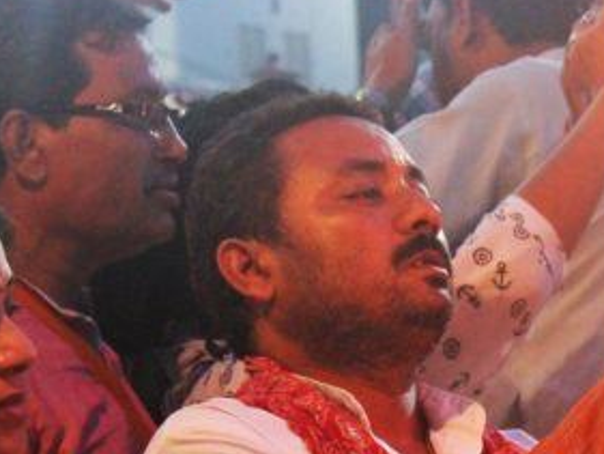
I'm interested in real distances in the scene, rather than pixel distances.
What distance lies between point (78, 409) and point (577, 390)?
4.06 feet

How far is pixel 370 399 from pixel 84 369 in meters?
0.61

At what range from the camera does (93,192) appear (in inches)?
133

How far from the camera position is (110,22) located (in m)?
3.56

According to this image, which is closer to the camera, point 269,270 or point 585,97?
point 269,270

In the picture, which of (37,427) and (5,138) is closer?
(37,427)

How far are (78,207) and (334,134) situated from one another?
0.71 metres

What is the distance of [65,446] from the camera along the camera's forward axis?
2.84m

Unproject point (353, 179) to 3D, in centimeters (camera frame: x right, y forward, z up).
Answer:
(9, 283, 8)

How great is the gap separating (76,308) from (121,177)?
0.30 meters

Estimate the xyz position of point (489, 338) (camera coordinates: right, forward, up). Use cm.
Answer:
(38, 314, -23)

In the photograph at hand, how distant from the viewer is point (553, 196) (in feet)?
10.5

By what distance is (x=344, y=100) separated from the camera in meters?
3.05

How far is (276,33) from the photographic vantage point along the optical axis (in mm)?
33031

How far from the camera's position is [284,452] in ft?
7.81

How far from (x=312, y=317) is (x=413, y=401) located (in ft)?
0.83

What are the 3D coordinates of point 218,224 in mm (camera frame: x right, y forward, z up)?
(-154, 2933, 3)

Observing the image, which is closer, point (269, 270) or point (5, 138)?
point (269, 270)

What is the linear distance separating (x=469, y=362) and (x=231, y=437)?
928mm

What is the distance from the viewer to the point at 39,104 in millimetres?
3425

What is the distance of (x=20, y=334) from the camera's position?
236 centimetres
